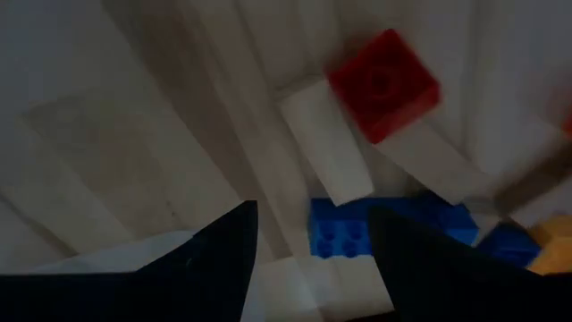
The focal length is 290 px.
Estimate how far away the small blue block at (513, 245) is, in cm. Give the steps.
Physical size ≈ 3.5 cm
Edges: (488, 234), (537, 255)
Size in pixels = √((537 - 488)² + (255 - 234)²) = 53 px
Distance from the camera = focal length · physical size / size in pixels = 290 · 3.5 / 53 = 19.2 cm
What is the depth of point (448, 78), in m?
0.139
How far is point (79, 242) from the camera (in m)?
0.187
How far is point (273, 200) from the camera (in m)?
0.177
